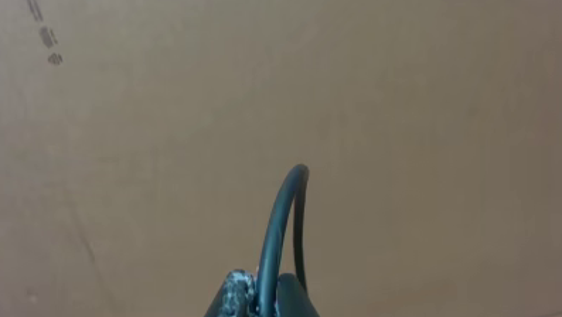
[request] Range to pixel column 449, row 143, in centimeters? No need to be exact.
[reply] ~56 centimeters
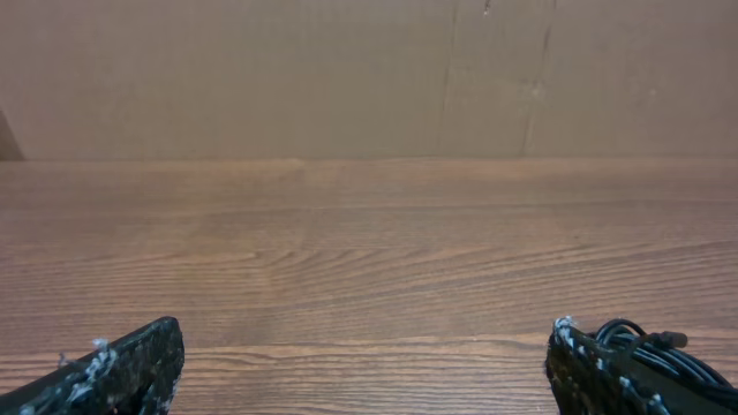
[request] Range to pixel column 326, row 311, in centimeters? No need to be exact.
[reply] ~33 centimeters
